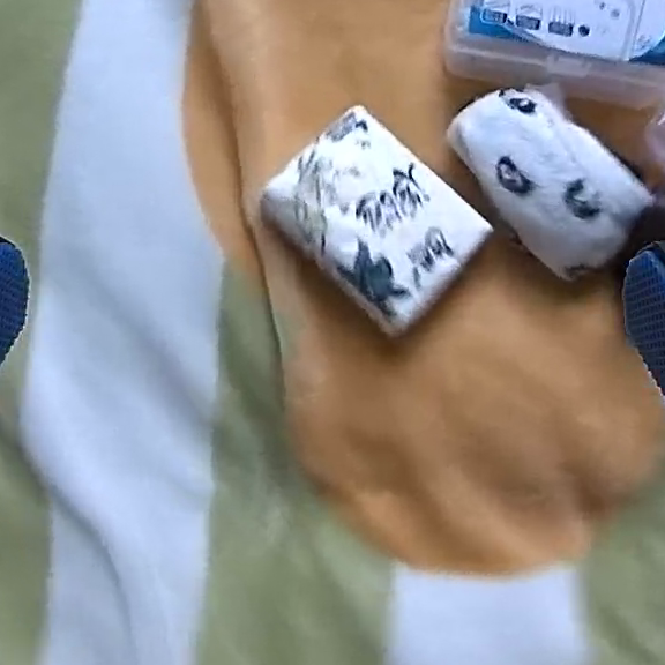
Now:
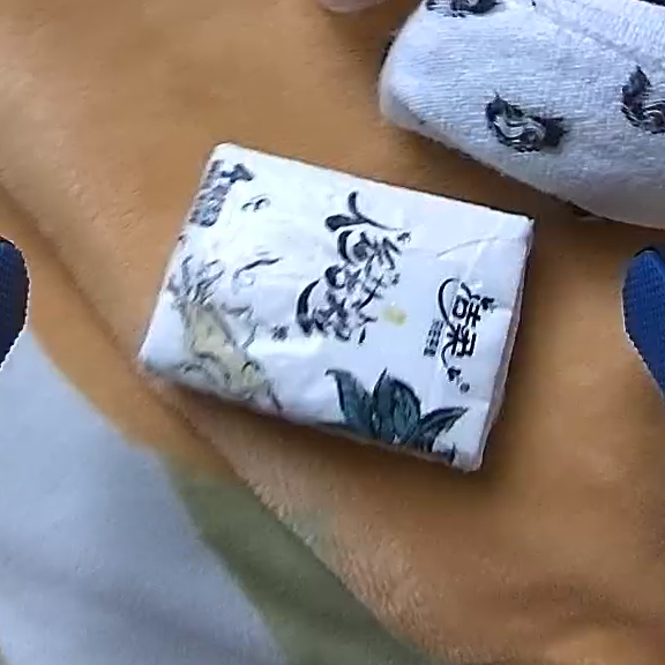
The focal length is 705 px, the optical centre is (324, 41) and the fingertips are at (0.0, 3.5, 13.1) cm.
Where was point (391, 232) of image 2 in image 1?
[421, 192]
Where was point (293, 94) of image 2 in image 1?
[405, 101]
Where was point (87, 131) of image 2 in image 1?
[280, 59]
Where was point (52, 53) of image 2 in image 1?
[277, 4]
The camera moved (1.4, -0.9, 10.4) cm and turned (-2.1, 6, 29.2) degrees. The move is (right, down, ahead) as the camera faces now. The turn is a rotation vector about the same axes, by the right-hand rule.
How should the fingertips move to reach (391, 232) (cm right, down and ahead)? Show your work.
Same point in image 1: (421, 192)
Lens distortion: small
Without the rotation = (421, 192) rotated by (2.1, -6, -29.2) degrees = (403, 118)
Disparity in y = 118 - 232 = -114 px
Pixels from centre = 118 - 41 = 77 px
Depth = (focal length * move down - pixels from centre * move ahead) / disparity = (705 * (-0.9) - 77 * 10.4) / (-114) = (-634.5 - 800.8) / (-114) = -1435.3 / (-114) = 12.6 cm
Right of the camera = (x - centre x) * depth / focal length = (391 - 324) * 12.6 / 705 = 1.2 cm
Down from the camera = (y - centre y) * depth / focal length = (232 - 41) * 12.6 / 705 = 3.4 cm
From the fingertips = (right, down, depth) - fingertips = (1.2, 3.4, 12.6) - (0.0, 3.5, 13.1) = (1.2, -0.1, -0.5) cm
Between the fingers? yes
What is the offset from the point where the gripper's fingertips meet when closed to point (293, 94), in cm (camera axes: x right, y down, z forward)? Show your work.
Same point in image 1: (405, 101)
Lens distortion: small
Without the rotation = (405, 101) rotated by (2.1, -6, -29.2) degrees = (346, 47)
Disparity in x = 346 - 293 = 53 px
Pixels from centre = 346 - 324 = 22 px
Depth = (focal length * move right - pixels from centre * move ahead) / disparity = (705 * 1.4 - 22 * 10.4) / 53 = (987 - 228.8) / 53 = 758.2 / 53 = 14.3 cm
Right of the camera = (x - centre x) * depth / focal length = (293 - 324) * 14.3 / 705 = -0.6 cm
Down from the camera = (y - centre y) * depth / focal length = (94 - 41) * 14.3 / 705 = 1.1 cm
From the fingertips = (right, down, depth) - fingertips = (-0.6, 1.1, 14.3) - (0.0, 3.5, 13.1) = (-0.6, -2.4, 1.2) cm
Between the fingers? no
